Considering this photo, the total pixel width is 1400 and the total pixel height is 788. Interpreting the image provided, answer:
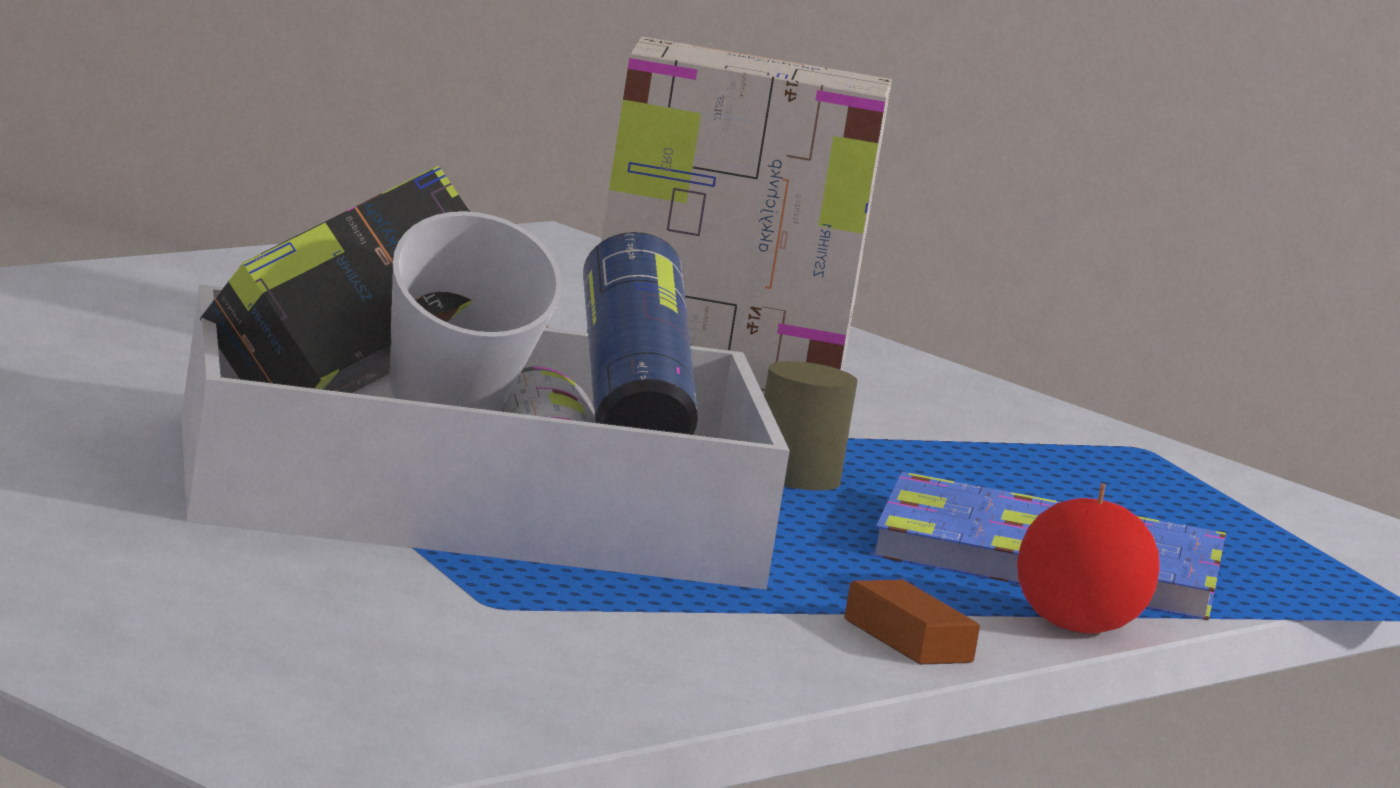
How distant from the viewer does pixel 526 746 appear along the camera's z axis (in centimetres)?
236.9

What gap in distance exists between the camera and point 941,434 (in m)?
3.055

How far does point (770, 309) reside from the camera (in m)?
2.934

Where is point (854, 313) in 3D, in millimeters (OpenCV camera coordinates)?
(189, -98, 6344)

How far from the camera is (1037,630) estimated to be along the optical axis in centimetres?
268.5

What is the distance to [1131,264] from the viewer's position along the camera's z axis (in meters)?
6.170

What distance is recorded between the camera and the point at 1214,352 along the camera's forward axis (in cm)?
614.0

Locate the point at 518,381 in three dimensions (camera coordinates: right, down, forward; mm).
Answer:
(-96, -7, 2761)

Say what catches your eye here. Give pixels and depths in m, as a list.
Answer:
- box [329,294]: 2.699 m
- can [639,335]: 2.695 m

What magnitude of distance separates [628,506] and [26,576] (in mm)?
329

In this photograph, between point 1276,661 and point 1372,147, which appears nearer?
point 1276,661

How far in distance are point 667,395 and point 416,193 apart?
189 mm

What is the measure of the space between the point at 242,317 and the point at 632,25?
3.740 meters

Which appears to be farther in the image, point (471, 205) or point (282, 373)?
point (471, 205)

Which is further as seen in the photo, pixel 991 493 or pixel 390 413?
pixel 991 493

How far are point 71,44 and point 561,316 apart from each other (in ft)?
12.133

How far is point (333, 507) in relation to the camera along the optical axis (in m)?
2.642

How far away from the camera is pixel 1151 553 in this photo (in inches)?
105.28
